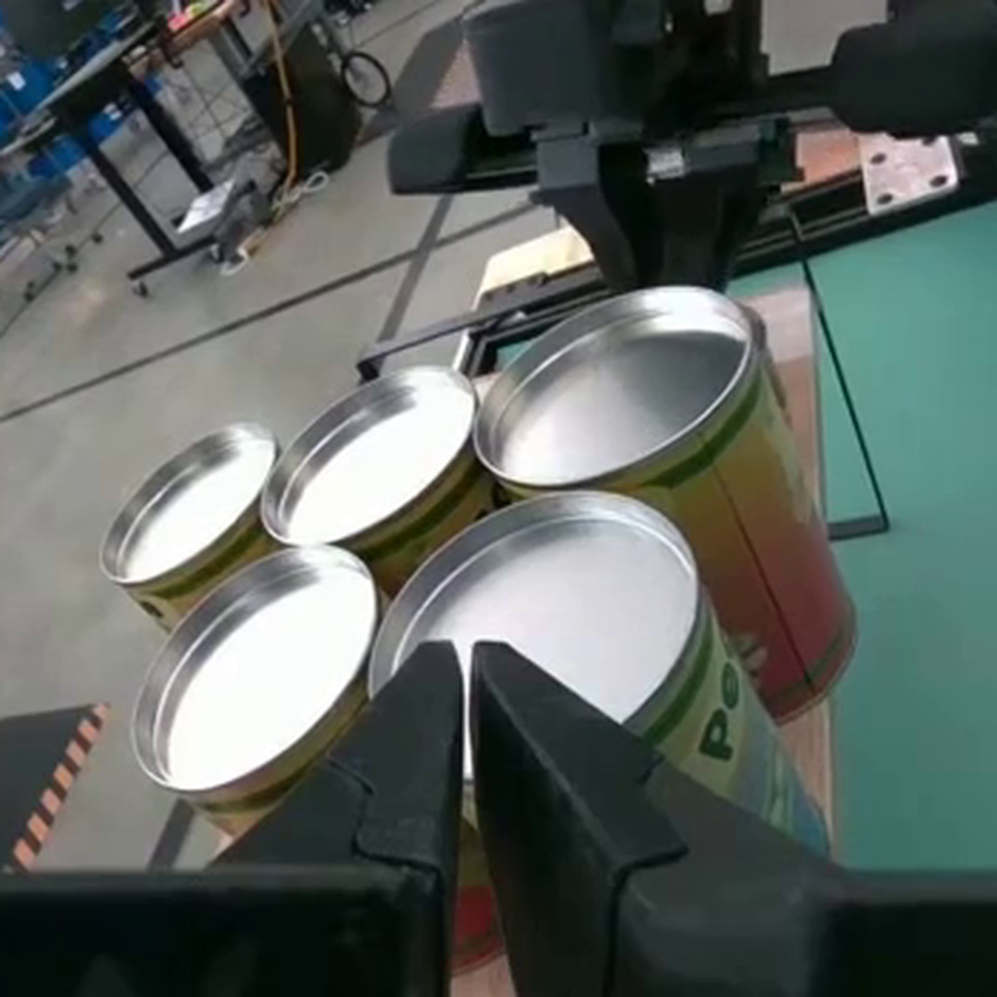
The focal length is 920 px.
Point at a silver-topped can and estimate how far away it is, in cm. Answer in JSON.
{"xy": [186, 538], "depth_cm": 27.7}
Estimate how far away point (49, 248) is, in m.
5.52
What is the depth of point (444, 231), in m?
3.18
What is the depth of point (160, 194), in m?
4.99
